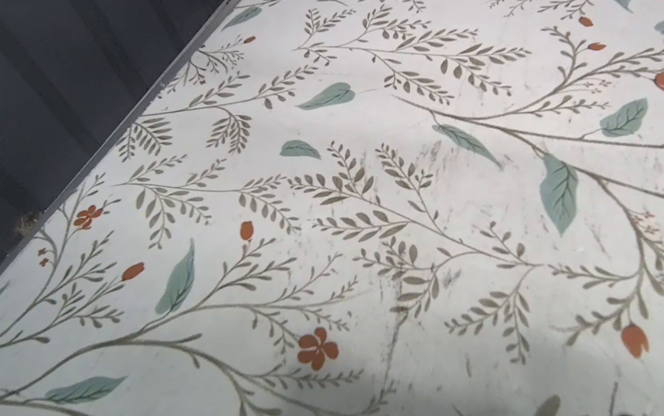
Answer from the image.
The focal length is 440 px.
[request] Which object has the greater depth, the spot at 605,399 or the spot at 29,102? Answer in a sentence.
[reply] Of the spot at 605,399 and the spot at 29,102, the one farther from the camera is the spot at 29,102.
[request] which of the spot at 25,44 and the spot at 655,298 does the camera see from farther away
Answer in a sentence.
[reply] Comparing the spot at 25,44 with the spot at 655,298, the object at greater depth is the spot at 25,44.
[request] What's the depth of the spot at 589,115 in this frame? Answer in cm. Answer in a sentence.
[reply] The scene depth at the spot at 589,115 is 19.7 centimetres.
